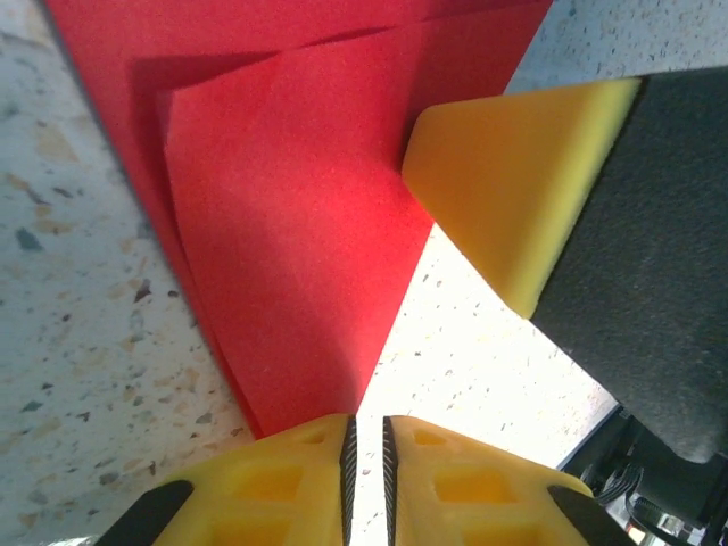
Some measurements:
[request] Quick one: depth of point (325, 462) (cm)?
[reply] 6.9
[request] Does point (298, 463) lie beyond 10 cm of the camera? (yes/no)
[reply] no
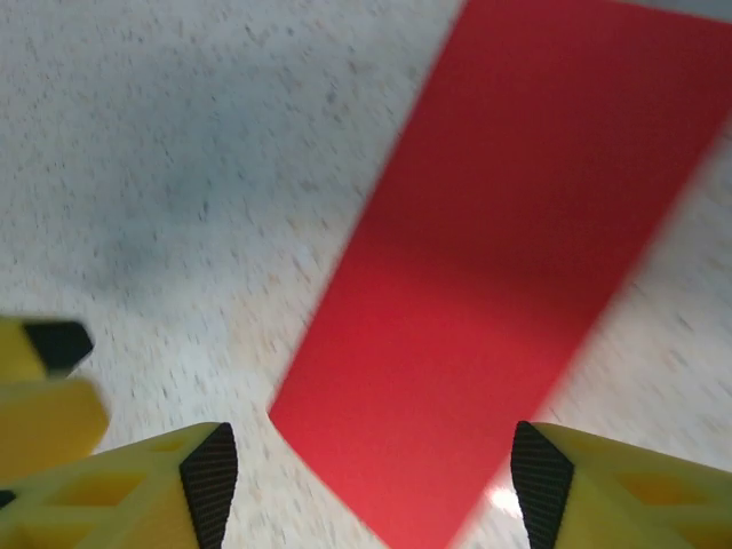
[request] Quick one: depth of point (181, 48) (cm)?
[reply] 23.0
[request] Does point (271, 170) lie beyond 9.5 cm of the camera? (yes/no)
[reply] yes
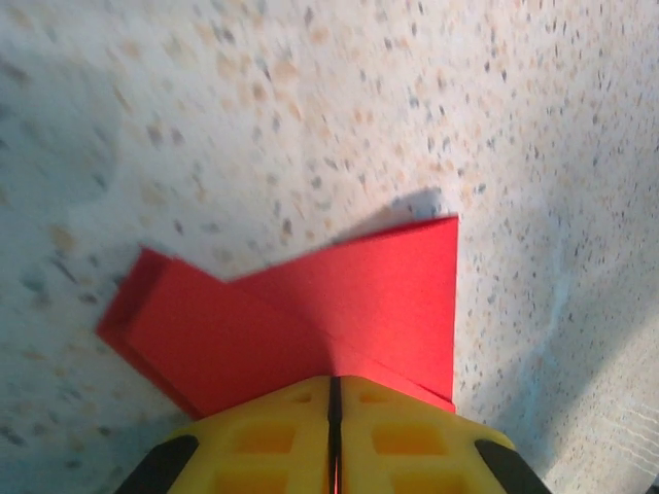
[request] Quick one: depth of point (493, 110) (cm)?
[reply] 11.0
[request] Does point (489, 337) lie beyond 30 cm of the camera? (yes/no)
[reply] no
